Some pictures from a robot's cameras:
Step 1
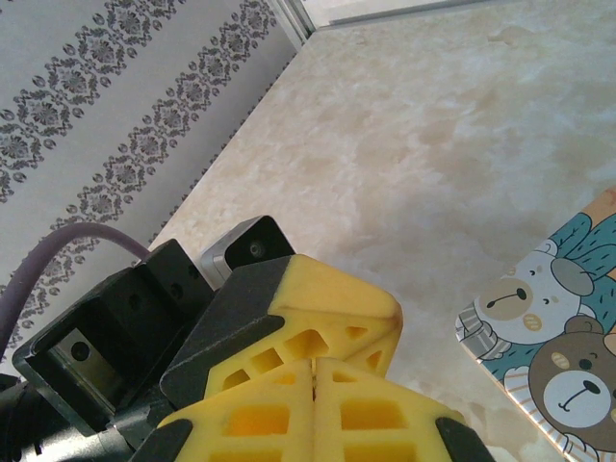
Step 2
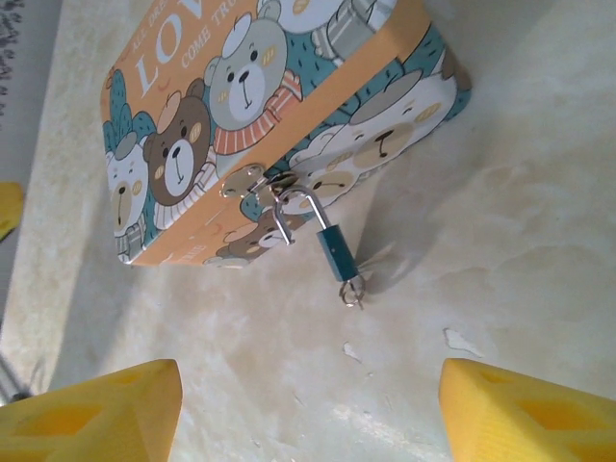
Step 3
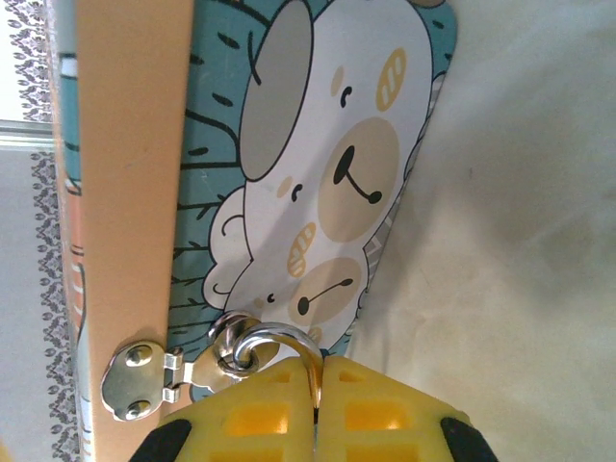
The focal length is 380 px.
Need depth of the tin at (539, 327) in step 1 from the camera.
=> About 18.7cm.
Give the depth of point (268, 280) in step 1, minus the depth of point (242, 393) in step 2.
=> -10.1cm.
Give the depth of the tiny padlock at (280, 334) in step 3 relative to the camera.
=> About 8.5cm.
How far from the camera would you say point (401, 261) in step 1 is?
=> About 33.4cm.
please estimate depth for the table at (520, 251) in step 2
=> About 14.1cm.
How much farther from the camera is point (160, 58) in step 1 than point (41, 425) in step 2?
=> 52.6cm.
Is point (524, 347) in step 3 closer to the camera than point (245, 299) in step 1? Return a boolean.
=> True
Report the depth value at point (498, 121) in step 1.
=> About 35.8cm.
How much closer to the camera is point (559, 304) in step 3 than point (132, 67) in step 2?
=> 14.0cm.
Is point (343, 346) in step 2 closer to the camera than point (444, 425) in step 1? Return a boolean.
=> False
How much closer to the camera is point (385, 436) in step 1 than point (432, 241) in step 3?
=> 3.2cm.
